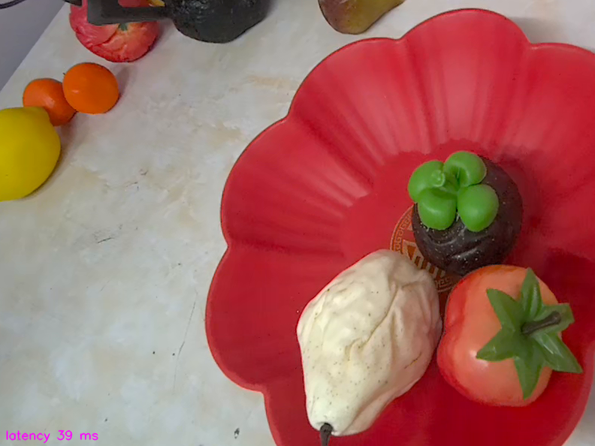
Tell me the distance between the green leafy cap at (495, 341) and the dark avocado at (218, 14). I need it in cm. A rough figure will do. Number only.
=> 38
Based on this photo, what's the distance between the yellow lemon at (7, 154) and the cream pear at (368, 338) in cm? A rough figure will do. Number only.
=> 40
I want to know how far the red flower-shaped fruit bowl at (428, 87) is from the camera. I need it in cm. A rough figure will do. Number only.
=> 32
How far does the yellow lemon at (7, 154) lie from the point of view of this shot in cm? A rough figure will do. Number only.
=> 51
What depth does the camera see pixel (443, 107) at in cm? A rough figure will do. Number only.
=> 32
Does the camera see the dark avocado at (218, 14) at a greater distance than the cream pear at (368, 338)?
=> Yes.
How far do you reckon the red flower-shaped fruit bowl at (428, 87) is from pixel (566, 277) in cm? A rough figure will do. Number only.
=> 15
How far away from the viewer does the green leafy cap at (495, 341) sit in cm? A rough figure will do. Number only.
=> 20
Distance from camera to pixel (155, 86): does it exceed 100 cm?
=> No.
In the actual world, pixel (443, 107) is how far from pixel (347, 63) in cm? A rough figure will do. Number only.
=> 7
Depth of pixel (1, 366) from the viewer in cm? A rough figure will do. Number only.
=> 47
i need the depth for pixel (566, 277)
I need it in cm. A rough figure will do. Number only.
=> 24
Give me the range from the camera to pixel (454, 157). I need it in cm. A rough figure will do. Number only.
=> 25
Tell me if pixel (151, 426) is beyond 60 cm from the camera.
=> No.
